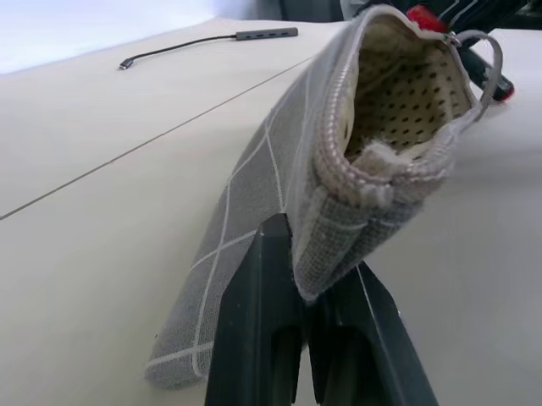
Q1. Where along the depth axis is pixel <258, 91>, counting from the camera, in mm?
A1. 380 millimetres

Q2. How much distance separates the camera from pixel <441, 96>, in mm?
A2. 94 millimetres

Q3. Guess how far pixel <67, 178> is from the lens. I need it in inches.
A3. 10 inches

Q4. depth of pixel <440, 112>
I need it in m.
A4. 0.10 metres

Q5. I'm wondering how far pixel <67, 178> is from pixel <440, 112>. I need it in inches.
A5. 10 inches

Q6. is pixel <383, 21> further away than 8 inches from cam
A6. No

